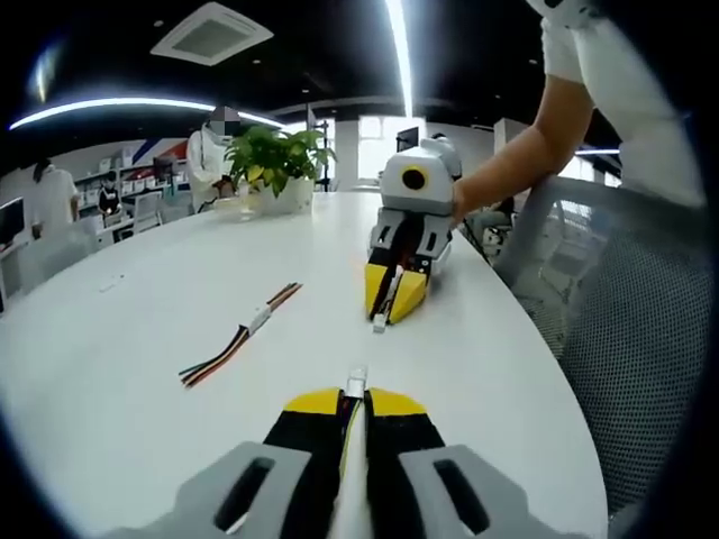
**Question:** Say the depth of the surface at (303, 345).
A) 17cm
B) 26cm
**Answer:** A

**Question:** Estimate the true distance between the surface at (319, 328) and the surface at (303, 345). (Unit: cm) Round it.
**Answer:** 2cm.

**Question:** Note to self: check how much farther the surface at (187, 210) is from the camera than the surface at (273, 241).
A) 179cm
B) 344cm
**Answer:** A

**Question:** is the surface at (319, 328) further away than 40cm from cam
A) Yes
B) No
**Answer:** B

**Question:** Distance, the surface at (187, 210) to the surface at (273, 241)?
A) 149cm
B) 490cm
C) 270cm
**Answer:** C

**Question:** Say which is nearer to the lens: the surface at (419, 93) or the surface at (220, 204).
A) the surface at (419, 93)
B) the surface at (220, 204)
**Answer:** B

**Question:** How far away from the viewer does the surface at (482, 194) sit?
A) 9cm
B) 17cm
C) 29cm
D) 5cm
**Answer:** C

